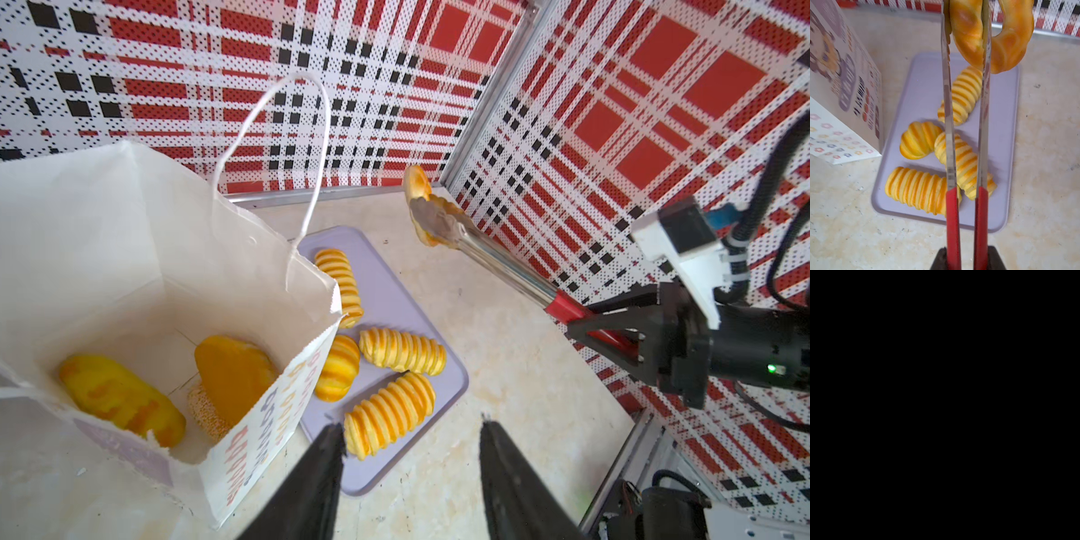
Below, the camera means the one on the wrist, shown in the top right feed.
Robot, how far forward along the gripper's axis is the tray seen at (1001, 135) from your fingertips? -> 12.1 inches.
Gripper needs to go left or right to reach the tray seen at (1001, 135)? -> Right.
